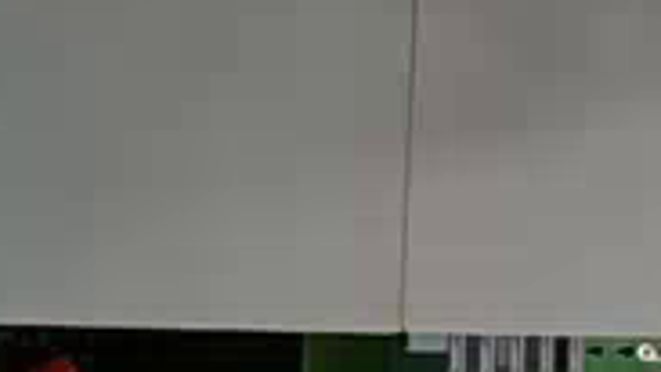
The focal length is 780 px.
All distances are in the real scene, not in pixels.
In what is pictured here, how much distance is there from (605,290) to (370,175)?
13.3 cm

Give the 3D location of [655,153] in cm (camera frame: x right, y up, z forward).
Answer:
(16.8, 1.6, 38.3)

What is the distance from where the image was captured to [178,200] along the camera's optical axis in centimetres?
41.0

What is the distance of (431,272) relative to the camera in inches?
15.57

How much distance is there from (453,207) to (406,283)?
0.044 metres

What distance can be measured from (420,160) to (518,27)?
0.086 m

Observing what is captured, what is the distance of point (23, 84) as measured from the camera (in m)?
0.420

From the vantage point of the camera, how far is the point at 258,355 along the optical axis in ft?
4.351

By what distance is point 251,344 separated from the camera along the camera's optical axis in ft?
4.354

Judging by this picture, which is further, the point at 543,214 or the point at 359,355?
the point at 359,355

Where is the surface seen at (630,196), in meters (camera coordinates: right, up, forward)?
(0.154, -0.007, 0.384)

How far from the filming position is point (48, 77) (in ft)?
1.373

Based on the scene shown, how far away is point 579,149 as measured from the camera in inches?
15.25

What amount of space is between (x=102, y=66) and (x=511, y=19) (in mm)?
207

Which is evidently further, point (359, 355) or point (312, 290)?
point (359, 355)

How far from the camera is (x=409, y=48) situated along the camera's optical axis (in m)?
0.397

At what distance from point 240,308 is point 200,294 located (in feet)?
0.068

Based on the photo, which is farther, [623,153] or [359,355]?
[359,355]

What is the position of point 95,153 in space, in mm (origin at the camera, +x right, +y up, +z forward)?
(-113, 17, 415)

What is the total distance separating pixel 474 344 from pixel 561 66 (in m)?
0.755

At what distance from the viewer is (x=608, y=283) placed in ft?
1.264
